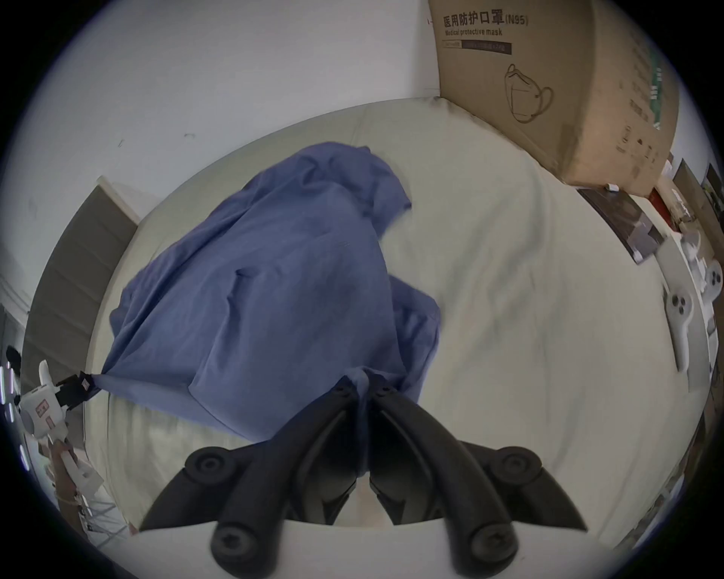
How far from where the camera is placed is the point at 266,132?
0.58 m

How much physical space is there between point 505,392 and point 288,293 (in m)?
0.21

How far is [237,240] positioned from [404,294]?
0.24 meters

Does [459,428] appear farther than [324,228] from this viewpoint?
No

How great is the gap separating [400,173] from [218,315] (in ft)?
1.00

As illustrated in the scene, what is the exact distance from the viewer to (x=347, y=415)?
76 mm

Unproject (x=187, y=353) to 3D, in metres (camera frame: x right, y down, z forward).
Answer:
(-0.213, 0.077, 0.198)

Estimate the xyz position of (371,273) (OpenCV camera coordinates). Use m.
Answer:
(0.009, -0.016, 0.197)

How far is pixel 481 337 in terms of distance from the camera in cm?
15.4

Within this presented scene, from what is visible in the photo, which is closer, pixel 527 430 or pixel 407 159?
pixel 527 430

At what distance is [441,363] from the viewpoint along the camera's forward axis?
152 millimetres

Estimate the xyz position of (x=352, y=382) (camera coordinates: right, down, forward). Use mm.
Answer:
(-5, 44, 96)

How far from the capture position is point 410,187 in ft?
0.84

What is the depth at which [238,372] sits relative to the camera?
174 millimetres

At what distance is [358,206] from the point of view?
0.793 feet

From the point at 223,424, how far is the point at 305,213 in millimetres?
257

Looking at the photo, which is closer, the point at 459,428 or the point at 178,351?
the point at 459,428

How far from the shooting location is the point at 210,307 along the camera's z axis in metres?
0.22

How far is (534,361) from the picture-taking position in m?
0.13

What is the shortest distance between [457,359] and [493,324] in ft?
0.14

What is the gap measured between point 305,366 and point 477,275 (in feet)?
0.57

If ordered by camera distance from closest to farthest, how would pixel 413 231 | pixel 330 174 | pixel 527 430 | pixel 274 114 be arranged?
pixel 527 430, pixel 413 231, pixel 330 174, pixel 274 114

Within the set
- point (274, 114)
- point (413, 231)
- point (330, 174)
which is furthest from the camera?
point (274, 114)
